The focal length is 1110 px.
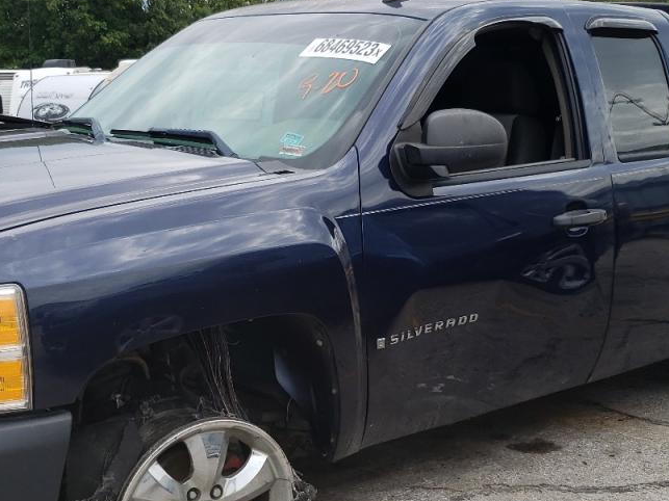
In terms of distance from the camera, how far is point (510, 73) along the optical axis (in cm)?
448

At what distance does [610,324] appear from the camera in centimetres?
441

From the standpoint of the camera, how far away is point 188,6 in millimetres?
52672

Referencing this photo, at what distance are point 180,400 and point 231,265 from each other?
1.44 feet

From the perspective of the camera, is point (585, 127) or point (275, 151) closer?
point (275, 151)

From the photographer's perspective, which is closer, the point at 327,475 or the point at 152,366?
the point at 152,366

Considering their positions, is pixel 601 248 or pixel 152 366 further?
pixel 601 248

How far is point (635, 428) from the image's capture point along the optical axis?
17.0ft

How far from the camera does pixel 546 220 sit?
404 cm

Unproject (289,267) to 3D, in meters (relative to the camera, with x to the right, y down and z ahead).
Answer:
(-0.13, 0.05, 3.22)

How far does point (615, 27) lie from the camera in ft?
15.2

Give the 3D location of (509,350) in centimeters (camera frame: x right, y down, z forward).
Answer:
(63, 36, 400)

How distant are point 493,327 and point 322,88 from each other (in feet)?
3.37

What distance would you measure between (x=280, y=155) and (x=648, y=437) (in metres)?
2.45

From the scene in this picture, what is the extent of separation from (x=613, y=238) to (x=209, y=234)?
6.14 feet

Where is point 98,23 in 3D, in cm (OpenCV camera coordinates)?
(-1075, -1031, 5098)

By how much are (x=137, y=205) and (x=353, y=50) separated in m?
1.24

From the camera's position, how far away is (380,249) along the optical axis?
138 inches

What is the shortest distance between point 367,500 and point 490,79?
68.0 inches

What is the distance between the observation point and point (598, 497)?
168 inches

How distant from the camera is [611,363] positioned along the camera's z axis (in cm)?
456
